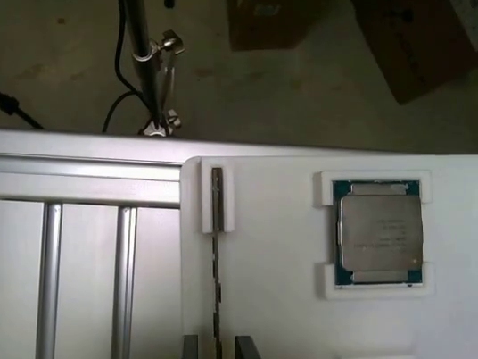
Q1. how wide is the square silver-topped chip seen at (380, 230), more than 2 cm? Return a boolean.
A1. True

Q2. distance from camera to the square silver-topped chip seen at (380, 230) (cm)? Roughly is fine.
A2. 17 cm

